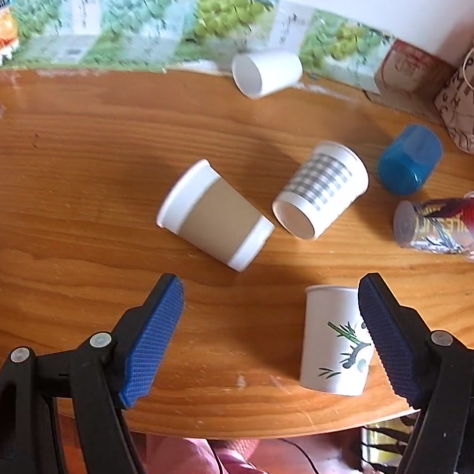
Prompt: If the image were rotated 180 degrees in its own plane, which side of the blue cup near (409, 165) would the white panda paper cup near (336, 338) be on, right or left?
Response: right

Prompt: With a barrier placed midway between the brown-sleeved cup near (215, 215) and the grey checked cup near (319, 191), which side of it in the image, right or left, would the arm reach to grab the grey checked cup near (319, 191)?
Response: right

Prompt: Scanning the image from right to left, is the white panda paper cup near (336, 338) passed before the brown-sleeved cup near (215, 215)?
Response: yes

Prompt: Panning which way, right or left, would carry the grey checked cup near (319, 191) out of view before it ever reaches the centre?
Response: left

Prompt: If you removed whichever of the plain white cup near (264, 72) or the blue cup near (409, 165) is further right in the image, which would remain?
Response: the plain white cup

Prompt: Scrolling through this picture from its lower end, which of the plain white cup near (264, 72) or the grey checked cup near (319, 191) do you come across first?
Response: the grey checked cup

